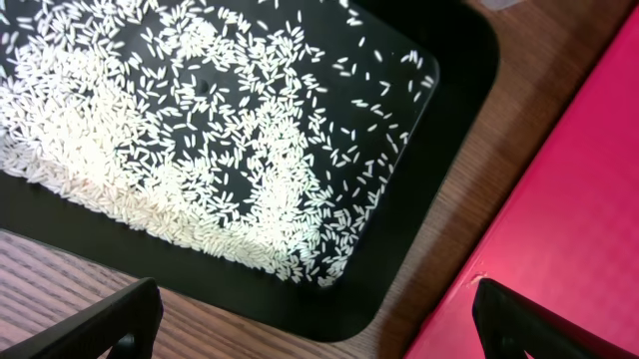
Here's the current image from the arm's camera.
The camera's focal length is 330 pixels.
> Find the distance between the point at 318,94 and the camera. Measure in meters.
I'd say 0.187 m.
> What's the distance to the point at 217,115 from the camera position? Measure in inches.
About 7.0 in from the camera.
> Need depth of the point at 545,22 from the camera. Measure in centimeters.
Its depth is about 21.3 cm.
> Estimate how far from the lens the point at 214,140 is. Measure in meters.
The camera is 0.180 m from the point at 214,140.
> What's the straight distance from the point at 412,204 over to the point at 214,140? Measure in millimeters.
Around 116 mm.
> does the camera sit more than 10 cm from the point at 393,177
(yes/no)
yes
